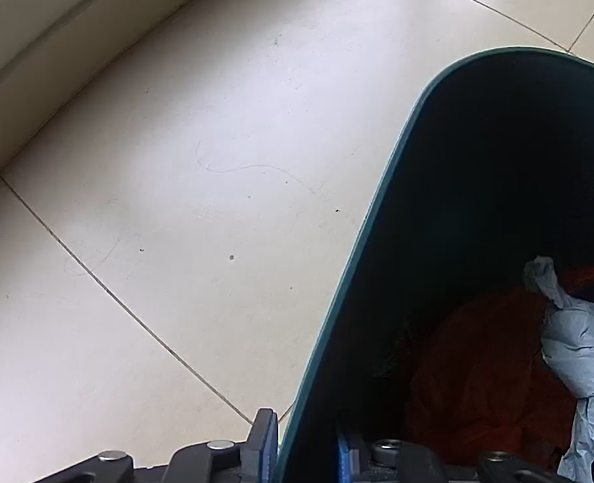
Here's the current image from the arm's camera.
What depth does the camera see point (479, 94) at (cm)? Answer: about 19.3 centimeters
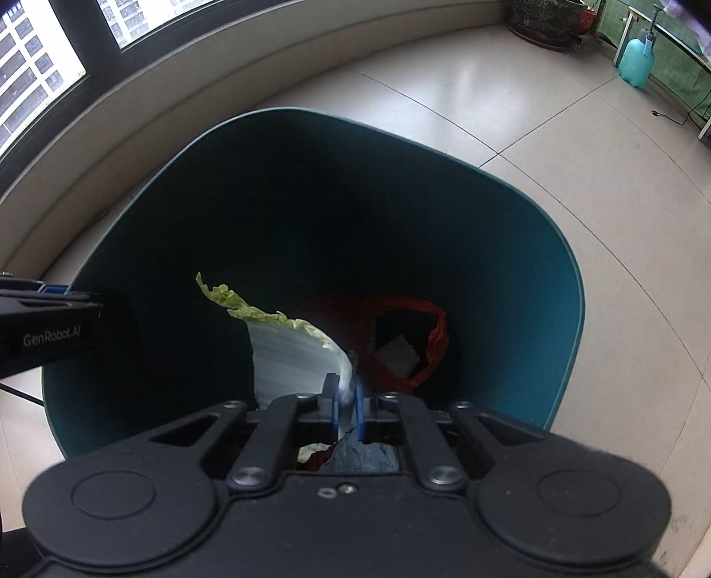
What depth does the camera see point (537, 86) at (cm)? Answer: about 62.6 centimeters
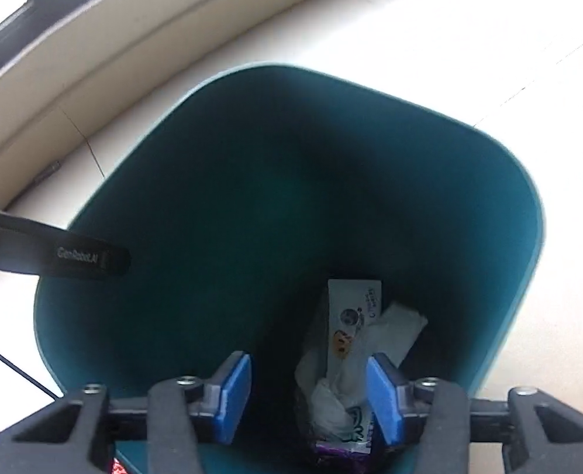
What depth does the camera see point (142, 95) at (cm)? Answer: about 80.3 centimeters
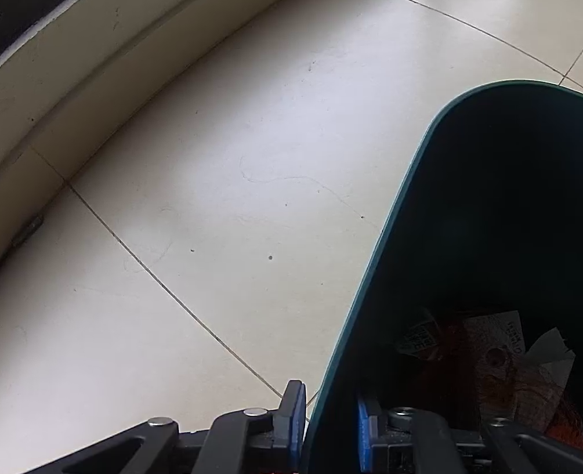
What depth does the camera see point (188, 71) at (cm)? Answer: about 68.0 centimeters
